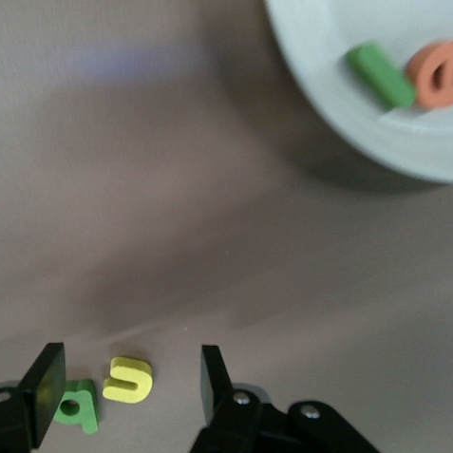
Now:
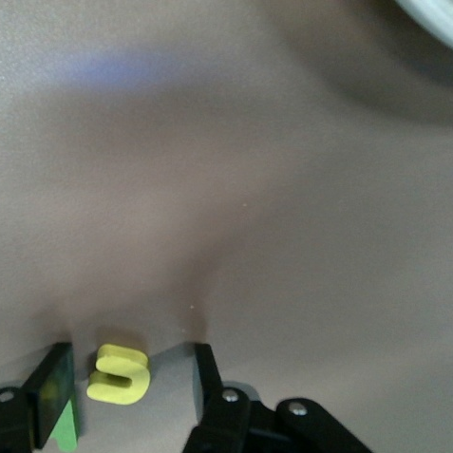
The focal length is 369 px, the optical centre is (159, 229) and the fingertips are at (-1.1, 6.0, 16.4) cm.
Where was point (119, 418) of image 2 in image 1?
[127, 413]
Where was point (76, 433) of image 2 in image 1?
[96, 419]
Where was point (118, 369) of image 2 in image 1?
[127, 376]
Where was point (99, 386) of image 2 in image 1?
[112, 389]
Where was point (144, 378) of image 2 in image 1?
[148, 382]
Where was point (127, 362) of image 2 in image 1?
[134, 370]
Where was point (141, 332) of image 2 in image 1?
[145, 347]
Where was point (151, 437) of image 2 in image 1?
[152, 429]
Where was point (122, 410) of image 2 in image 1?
[130, 407]
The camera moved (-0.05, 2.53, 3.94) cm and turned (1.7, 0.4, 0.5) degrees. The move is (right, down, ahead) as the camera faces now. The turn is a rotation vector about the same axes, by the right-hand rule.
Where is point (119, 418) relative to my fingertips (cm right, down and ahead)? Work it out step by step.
Same point in image 1: (127, 413)
Lens distortion: small
Corrected for the turn = (127, 413) rotated by (-1.7, -0.4, -0.5) degrees = (126, 427)
Shift in y = 427 - 418 = 9 px, too small to triangulate
Depth by eye ~ 16.6 cm
Right of the camera = (x - centre x) * depth / focal length = (119 - 159) * 16.6 / 369 = -1.8 cm
Down from the camera = (y - centre y) * depth / focal length = (418 - 229) * 16.6 / 369 = 8.5 cm
From the fingertips = (right, down, depth) - fingertips = (-1.8, 8.5, 16.6) - (-1.1, 6.0, 16.4) = (-0.7, 2.5, 0.2) cm
Between the fingers? no
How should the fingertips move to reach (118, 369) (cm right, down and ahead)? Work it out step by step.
Same point in image 1: (127, 376)
Lens distortion: small
Corrected for the turn = (127, 376) rotated by (-1.7, -0.4, -0.5) degrees = (125, 389)
Shift in y = 389 - 369 = 20 px
Pixels from centre = 389 - 229 = 160 px
Depth = (focal length * move down - pixels from centre * move ahead) / shift = (369 * 2.53 - 160 * 3.94) / 20 = (933.57 - 630.4) / 20 = 303.17 / 20 = 15.2 cm
Right of the camera = (x - centre x) * depth / focal length = (118 - 159) * 15.2 / 369 = -1.7 cm
Down from the camera = (y - centre y) * depth / focal length = (369 - 229) * 15.2 / 369 = 5.8 cm
From the fingertips = (right, down, depth) - fingertips = (-1.7, 5.8, 15.2) - (-1.1, 6.0, 16.4) = (-0.6, -0.2, -1.2) cm
Between the fingers? yes
